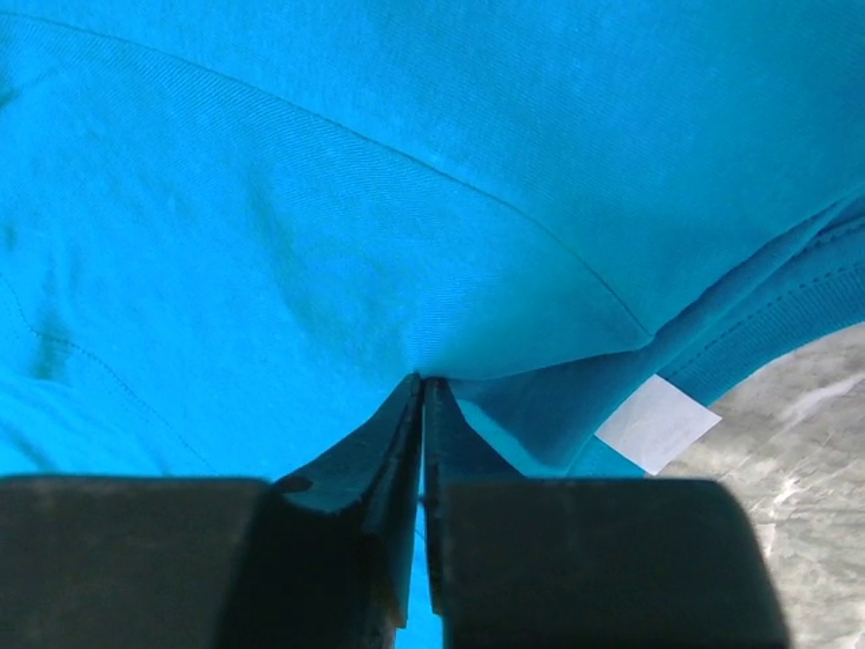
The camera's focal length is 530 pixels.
Can you work out the 3D position of the white tag relative to the camera? Please use x right, y down, z forward and give the numbers in m. -> [0.054, 0.025, 0.133]
